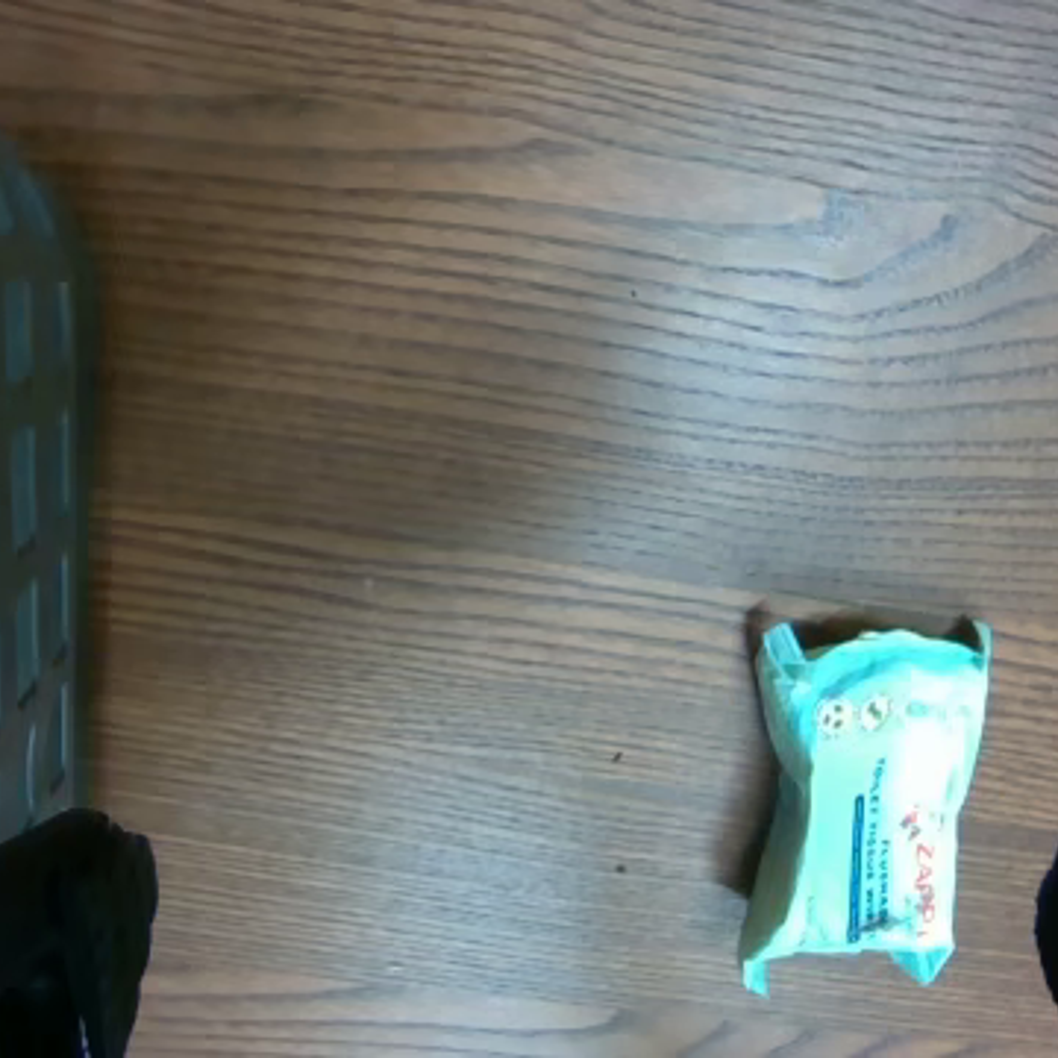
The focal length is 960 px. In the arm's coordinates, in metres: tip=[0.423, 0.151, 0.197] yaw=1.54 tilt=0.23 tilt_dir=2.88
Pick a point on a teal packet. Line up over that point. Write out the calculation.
Teal packet: at (871, 700)
Spot straight below the gripper: (547, 490)
Offset right in the picture ≈ 0.097 m
Offset up in the picture ≈ -0.059 m
Picture right, in the arm's axes = (cos(yaw), sin(yaw)) = (cos(1.54), sin(1.54)) = (0.031, 1.000)
Picture up, in the arm's axes = (-sin(yaw), cos(yaw)) = (-1.000, 0.031)
Move = offset right × picture right + offset up × picture up = 0.097 × (0.031, 1.000) + (-0.059) × (-1.000, 0.031) = (0.062, 0.095) m
Goal = tip + move = (0.423, 0.151) + (0.062, 0.095) = (0.485, 0.246) m
Distance to move = √(0.062² + 0.095²) = 0.113 m
Lined up already (within 0.02 m)? 0.113 ≥ 0.02, so no
